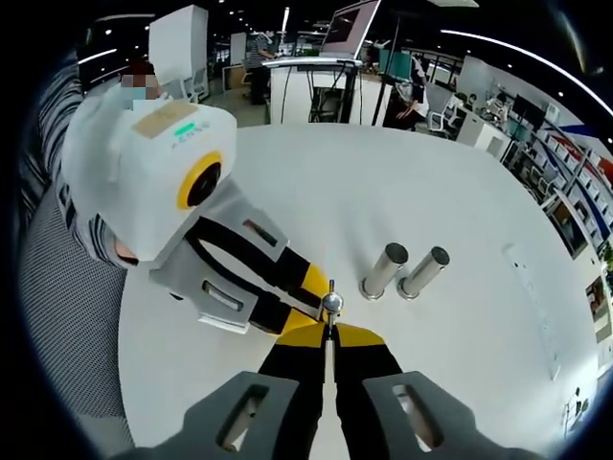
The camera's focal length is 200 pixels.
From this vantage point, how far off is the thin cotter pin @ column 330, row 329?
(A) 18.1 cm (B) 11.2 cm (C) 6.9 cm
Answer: (B) 11.2 cm
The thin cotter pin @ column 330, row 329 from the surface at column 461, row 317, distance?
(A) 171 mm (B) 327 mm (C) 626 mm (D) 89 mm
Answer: (A) 171 mm
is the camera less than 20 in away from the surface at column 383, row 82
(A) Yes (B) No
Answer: (B) No
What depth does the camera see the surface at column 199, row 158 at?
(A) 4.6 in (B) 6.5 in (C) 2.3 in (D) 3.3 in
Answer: (C) 2.3 in
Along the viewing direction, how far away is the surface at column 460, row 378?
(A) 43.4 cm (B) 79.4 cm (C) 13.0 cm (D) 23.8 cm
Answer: (C) 13.0 cm
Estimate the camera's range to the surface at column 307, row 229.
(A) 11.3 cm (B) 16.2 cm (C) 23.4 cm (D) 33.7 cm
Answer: (C) 23.4 cm
